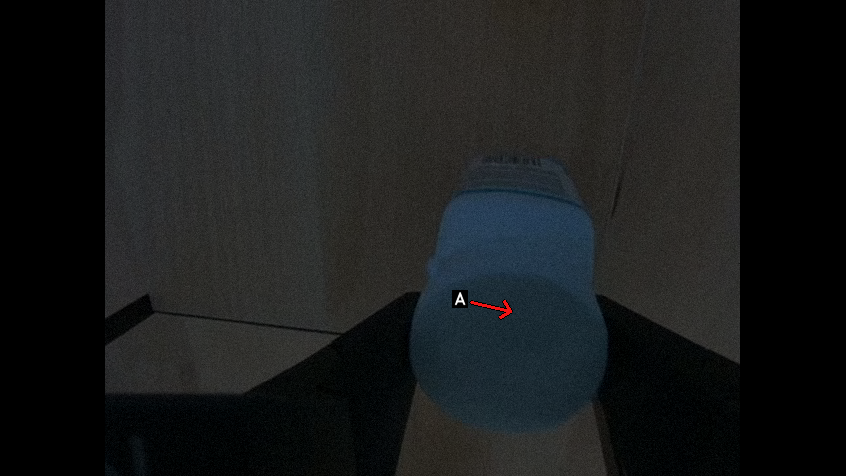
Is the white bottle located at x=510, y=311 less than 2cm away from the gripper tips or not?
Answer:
Nope.
